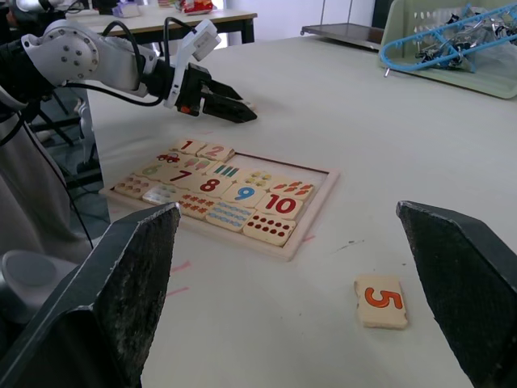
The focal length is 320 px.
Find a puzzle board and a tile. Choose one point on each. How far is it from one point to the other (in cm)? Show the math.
Puzzle board: at (257, 202), depth ~ 27.2 cm
Tile: at (381, 306), depth ~ 18.4 cm
Gap in the image plane ~ 9.3 cm
Depth gap = 27.2 - 18.4 = 8.8 cm
Distance = sqrt(gap in the image plane**2 + depth gap**2) = sqrt(9.3**2 + 8.8**2) = 12.8 cm
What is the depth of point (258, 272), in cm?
21.7
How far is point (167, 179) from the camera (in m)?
0.312
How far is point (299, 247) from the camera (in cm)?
23.3
